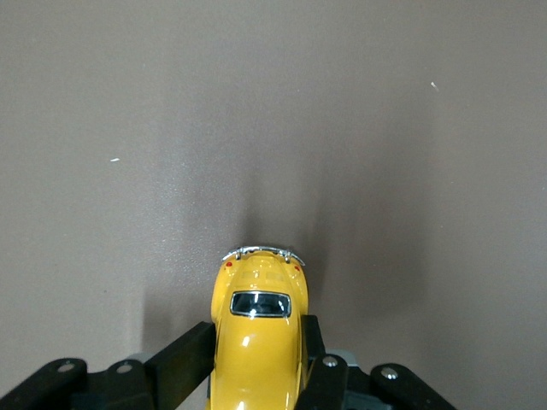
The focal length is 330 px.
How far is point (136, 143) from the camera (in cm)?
17.4
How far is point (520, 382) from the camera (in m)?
0.180
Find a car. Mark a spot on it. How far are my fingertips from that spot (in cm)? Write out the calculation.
Where the fingertips would meet: pixel (255, 333), depth: about 16.4 cm
Car: pixel (259, 300), depth: about 14.2 cm
Ahead = object depth - fingertip depth = 14.2 - 16.4 = -2.2 cm
Right of the fingertips: about 0.3 cm
Down from the fingertips: about -2.3 cm
Total distance = sqrt(ahead^2 + right^2 + down^2) = sqrt((-2.2)^2 + 0.3^2 + (-2.3)^2) = 3.2 cm
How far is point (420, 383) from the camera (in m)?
0.102
